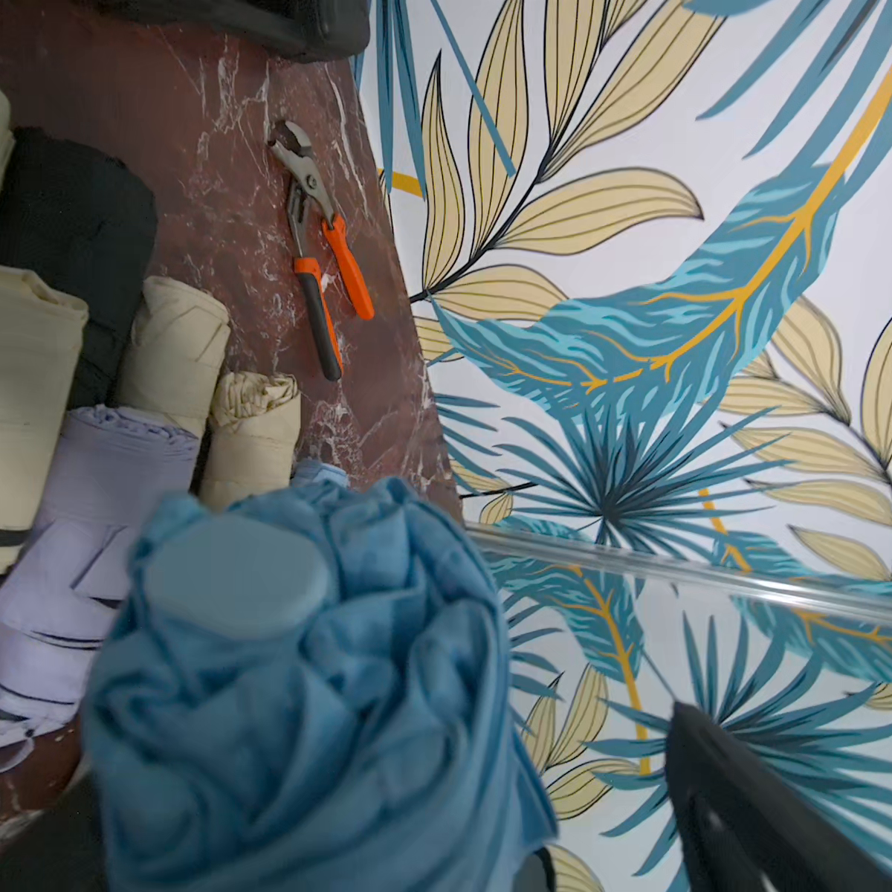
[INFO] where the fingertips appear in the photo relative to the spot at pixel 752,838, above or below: Above.
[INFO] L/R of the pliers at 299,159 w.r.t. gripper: Left.
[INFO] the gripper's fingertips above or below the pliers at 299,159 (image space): Below.
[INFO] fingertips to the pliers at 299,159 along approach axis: 40.7 cm.
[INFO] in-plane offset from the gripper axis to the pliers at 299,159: Left by 10.3 cm, then up by 9.8 cm.
